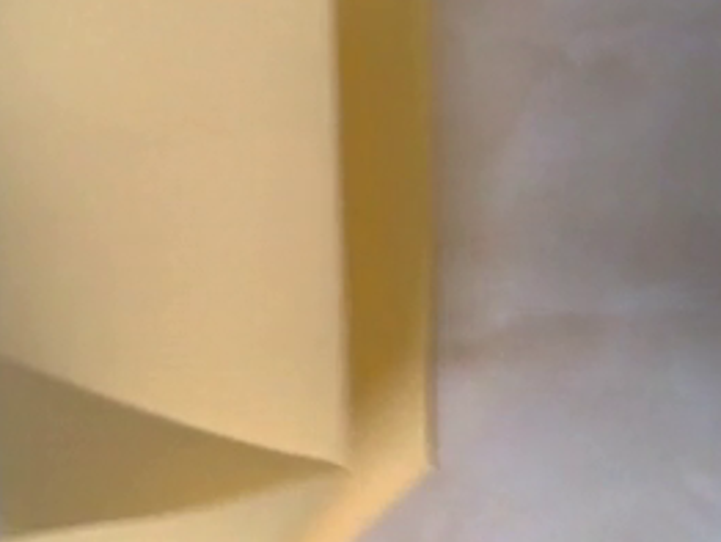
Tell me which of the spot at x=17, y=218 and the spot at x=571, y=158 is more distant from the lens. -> spot at x=17, y=218
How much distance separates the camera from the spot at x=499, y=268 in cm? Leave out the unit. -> 13.4
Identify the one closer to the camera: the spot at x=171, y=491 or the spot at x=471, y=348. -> spot at x=471, y=348
